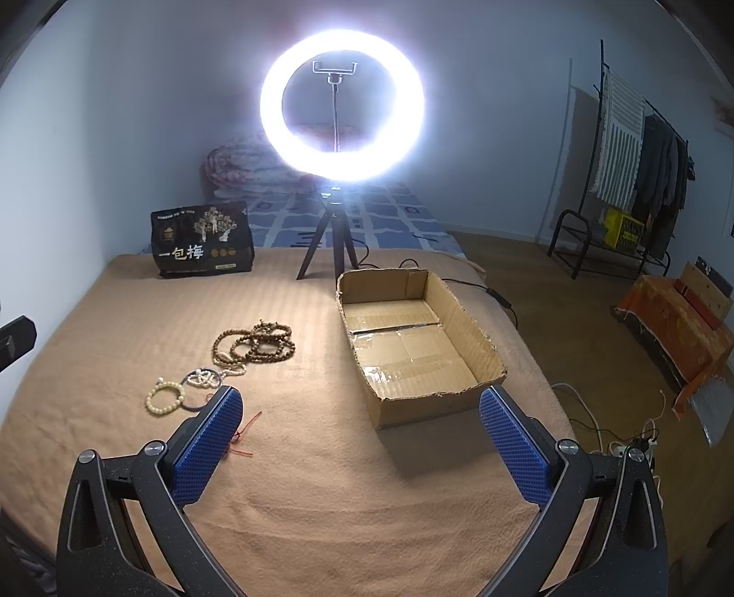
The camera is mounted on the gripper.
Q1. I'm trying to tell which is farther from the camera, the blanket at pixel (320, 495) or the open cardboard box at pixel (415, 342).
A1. open cardboard box

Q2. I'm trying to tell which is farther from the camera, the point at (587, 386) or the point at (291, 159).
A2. point at (587, 386)

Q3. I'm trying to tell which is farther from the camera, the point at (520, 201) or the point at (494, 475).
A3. point at (520, 201)

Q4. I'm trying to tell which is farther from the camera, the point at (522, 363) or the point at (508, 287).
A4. point at (508, 287)

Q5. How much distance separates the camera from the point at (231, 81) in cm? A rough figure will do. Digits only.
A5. 106

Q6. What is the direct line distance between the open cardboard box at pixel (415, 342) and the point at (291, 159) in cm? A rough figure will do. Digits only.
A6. 36

